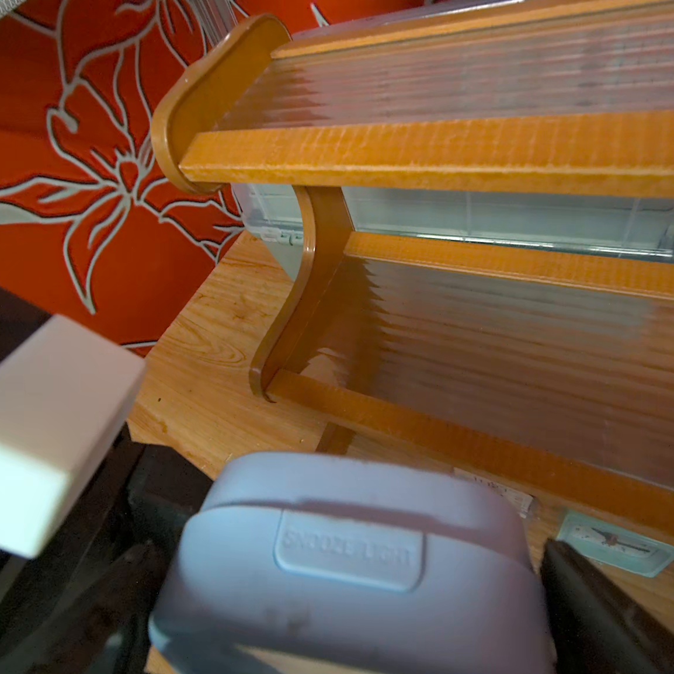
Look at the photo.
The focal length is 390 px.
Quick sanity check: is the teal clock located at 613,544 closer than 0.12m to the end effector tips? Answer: No.
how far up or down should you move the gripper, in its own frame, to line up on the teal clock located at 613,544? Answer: 0.137m down.
